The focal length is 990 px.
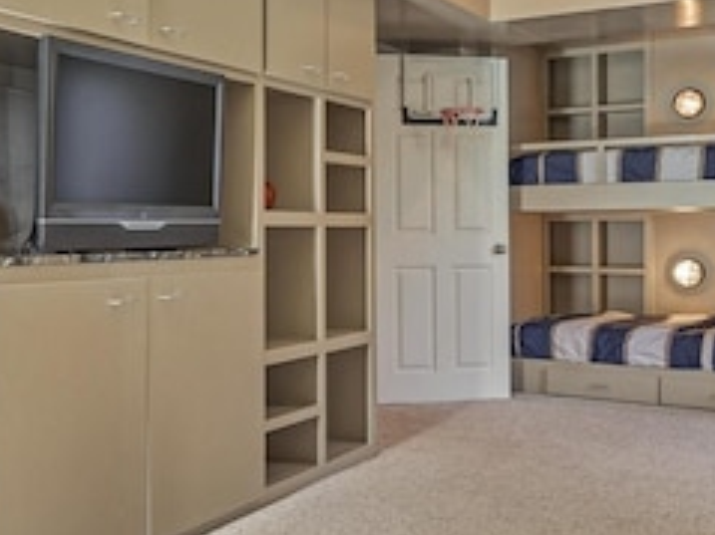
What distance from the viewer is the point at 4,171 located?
2.99 m

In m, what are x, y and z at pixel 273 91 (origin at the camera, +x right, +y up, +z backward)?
(-0.34, 0.72, -3.93)

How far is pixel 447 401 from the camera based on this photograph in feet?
19.5

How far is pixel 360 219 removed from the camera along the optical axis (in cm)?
444

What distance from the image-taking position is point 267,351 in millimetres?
3836

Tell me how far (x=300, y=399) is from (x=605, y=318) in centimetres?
290

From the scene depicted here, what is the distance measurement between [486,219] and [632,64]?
191 cm

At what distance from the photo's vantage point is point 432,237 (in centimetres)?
592

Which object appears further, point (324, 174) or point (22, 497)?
point (324, 174)

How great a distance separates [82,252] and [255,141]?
0.98 meters

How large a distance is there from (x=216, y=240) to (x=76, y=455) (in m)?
1.01

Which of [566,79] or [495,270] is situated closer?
[495,270]

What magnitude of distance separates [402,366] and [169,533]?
289cm

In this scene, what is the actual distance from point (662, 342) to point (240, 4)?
3.56 meters

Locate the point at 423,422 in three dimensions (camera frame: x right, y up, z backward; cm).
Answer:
(34, -83, -539)

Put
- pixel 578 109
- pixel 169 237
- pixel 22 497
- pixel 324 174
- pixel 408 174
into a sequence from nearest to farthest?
pixel 22 497
pixel 169 237
pixel 324 174
pixel 408 174
pixel 578 109

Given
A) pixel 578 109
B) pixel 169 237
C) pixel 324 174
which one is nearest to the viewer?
pixel 169 237

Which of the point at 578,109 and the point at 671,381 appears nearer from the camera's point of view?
the point at 671,381

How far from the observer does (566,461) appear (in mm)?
4515

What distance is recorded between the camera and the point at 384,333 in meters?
5.91

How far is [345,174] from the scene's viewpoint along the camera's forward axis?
15.3ft

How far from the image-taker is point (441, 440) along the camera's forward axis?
496 cm

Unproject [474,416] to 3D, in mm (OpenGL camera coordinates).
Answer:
(633, -819, -5541)
